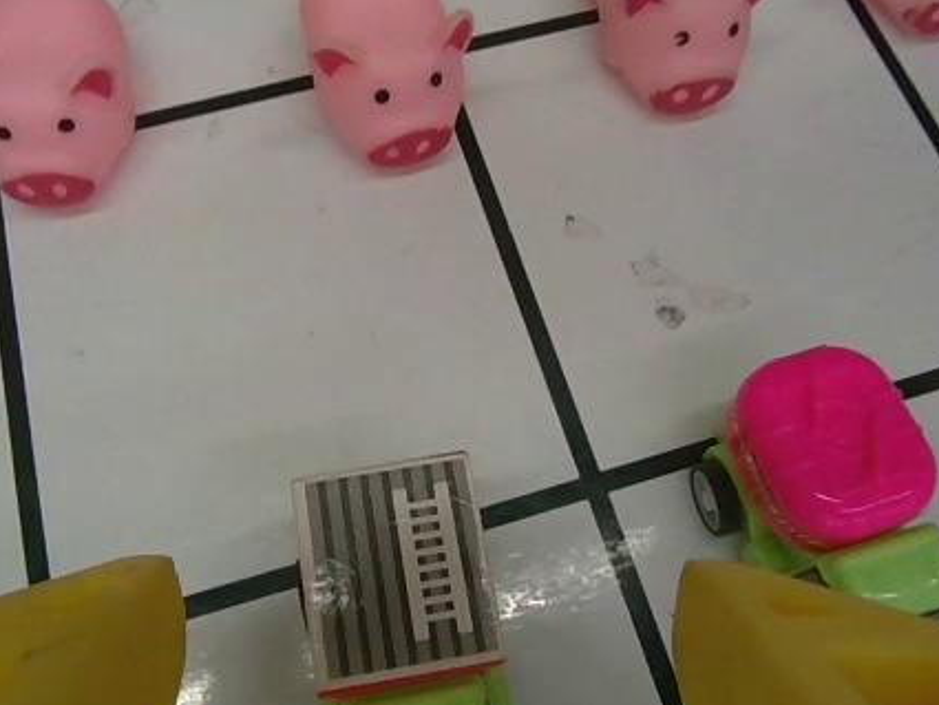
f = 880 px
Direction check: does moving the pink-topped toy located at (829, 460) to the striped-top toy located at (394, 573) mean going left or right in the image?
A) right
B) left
B

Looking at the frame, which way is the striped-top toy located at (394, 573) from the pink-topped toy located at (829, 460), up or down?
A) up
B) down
B

